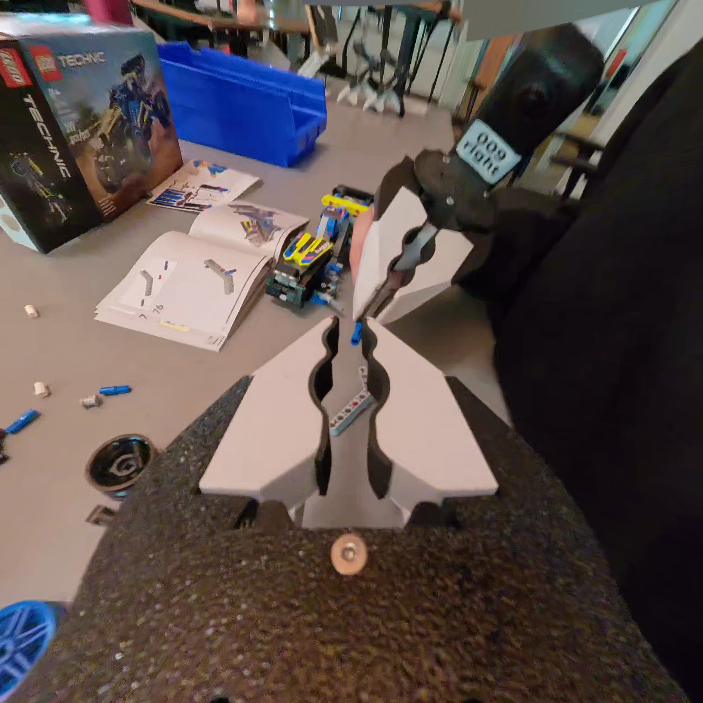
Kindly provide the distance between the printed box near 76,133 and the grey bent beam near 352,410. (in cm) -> 35.4
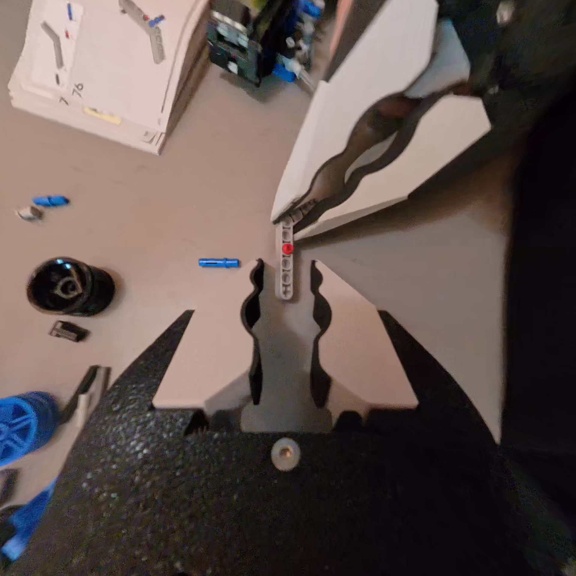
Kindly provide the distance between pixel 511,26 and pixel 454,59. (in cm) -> 1.9
